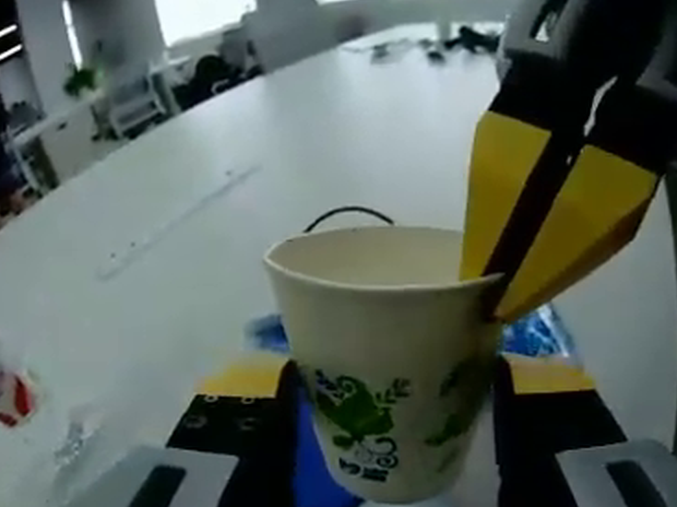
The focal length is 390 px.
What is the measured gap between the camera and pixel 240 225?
0.47 metres

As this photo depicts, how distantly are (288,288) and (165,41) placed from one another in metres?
4.70

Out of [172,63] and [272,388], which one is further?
[172,63]

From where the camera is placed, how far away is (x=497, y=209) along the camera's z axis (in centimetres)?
8.8

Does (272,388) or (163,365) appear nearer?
(272,388)

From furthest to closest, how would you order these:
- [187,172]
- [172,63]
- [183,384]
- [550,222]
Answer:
1. [172,63]
2. [187,172]
3. [183,384]
4. [550,222]

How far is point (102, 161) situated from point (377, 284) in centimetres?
101.8

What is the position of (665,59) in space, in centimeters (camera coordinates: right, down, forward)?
(8.4, -4.7, 6.5)

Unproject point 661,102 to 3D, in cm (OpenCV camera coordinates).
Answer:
(7.7, -3.4, 6.5)

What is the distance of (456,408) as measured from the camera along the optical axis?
0.320ft

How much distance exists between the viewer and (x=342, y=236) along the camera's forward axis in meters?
0.14

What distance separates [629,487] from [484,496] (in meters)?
0.17

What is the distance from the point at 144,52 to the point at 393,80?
14.699 feet

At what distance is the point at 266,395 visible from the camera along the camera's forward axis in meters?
0.09

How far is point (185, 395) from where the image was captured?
0.928 ft

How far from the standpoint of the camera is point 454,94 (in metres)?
0.69

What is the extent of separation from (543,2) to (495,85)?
0.71m

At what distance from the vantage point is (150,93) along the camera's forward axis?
2.84 metres

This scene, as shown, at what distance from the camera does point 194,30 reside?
3325mm

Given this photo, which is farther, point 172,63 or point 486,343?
point 172,63

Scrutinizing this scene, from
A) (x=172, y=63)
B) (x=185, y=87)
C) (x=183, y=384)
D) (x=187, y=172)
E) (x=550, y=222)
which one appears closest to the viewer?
(x=550, y=222)

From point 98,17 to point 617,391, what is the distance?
6.32m

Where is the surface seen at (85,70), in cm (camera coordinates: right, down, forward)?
(-232.8, -149.1, 268.0)
